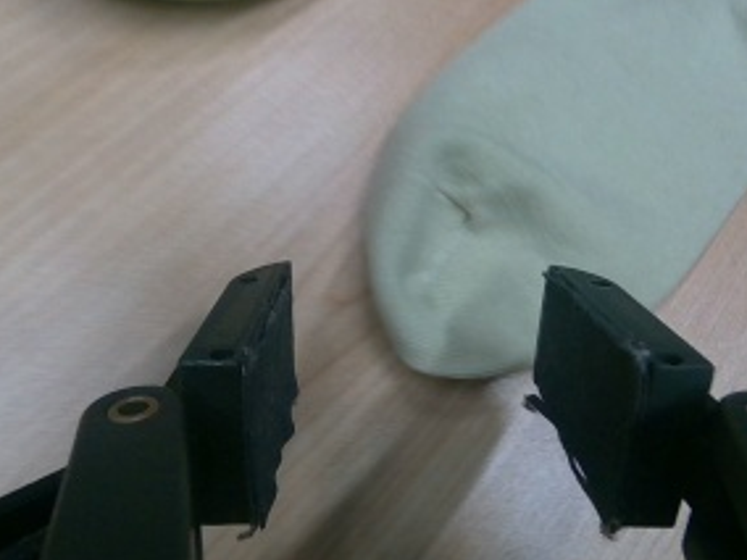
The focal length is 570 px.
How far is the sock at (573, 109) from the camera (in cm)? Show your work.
Physical size ≈ 7.5 cm
Edges: (495, 30), (706, 243)
Apparent size = √((706 - 495)² + (243 - 30)²) = 300 px
Distance from the camera = focal length × physical size / apparent size = 570 × 7.5 / 300 = 14.2 cm
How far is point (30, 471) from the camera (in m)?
0.101
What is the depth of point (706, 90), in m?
0.148
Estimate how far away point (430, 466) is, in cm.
11.0
